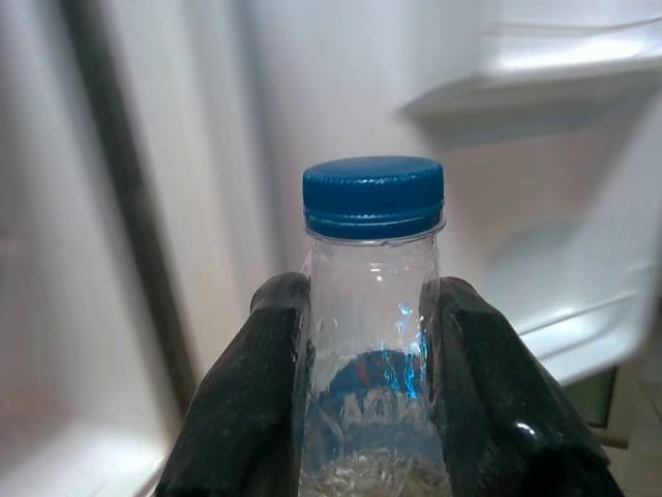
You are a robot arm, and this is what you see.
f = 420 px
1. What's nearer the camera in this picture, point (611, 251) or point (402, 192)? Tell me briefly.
Should be point (402, 192).
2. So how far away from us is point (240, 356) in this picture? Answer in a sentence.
That's 6.6 centimetres.
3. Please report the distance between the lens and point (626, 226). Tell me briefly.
Estimated at 28.8 centimetres.
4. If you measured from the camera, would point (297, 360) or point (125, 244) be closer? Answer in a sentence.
Point (297, 360) is nearer the lens.
